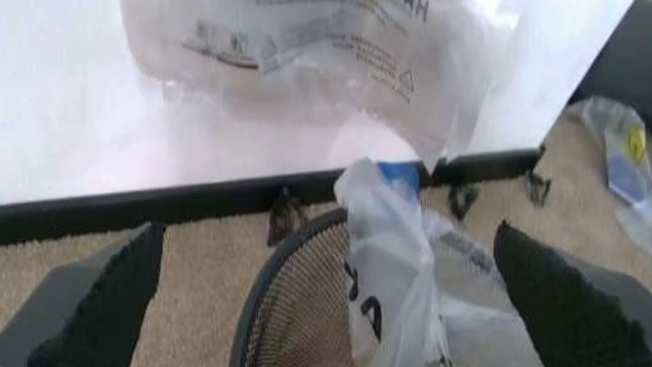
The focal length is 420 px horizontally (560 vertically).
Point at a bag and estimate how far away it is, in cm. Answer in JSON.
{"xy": [382, 20], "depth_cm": 39.6}
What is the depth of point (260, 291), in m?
0.256
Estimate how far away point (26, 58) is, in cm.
38.8
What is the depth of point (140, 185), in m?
0.524
